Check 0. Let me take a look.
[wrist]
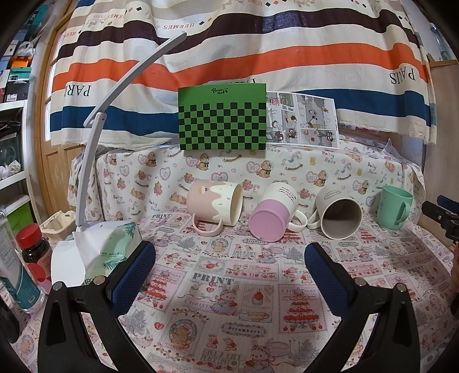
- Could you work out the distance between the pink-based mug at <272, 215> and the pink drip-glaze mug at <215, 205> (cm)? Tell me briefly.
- About 10.1 cm, straight-line.
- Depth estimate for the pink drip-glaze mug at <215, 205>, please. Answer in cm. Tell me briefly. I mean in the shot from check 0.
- About 30.6 cm from the camera.
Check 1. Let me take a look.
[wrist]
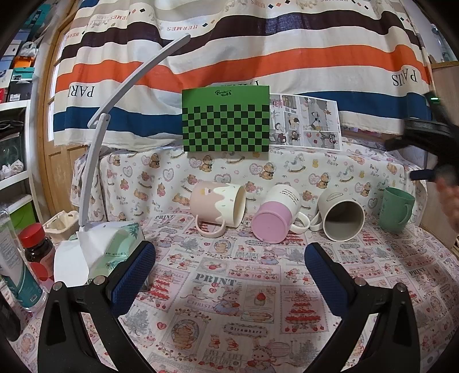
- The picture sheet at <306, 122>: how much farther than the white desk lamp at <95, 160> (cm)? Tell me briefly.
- Around 18.2 cm, I think.
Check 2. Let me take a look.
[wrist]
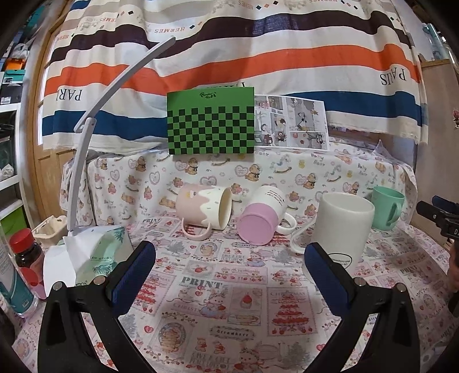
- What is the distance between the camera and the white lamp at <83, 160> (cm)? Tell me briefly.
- I'd estimate 22.3 cm.
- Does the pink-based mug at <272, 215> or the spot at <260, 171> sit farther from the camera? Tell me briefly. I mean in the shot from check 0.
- The farther one is the spot at <260, 171>.
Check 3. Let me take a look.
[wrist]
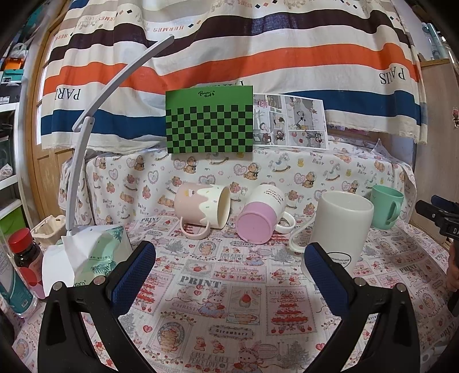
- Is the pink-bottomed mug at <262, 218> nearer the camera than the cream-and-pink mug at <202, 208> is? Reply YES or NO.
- YES.
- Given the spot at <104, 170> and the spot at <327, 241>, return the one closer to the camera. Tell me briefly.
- the spot at <327, 241>
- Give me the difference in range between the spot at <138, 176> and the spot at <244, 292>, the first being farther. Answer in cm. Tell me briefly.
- I'd say 20.1 cm.
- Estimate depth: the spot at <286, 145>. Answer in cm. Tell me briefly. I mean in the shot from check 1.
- Approximately 42.5 cm.
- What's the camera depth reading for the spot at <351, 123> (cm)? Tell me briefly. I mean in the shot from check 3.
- 37.4 cm.
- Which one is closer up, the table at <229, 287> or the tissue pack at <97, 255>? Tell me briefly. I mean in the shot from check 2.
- It looks like the tissue pack is nearer.
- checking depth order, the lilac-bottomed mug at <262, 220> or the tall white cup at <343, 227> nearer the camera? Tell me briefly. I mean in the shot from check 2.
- That would be the tall white cup.
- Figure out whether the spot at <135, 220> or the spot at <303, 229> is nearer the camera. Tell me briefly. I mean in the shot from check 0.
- The spot at <303, 229> is nearer.
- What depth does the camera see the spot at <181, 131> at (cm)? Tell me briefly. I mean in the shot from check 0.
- It's 33.3 cm away.
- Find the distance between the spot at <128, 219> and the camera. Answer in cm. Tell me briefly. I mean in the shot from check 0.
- Close to 44.5 cm.
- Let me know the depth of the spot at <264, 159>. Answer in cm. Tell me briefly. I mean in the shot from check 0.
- Looks like 35.6 cm.
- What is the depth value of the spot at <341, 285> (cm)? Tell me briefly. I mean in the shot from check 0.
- About 5.9 cm.
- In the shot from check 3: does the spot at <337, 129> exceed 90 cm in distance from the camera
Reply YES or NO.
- NO.
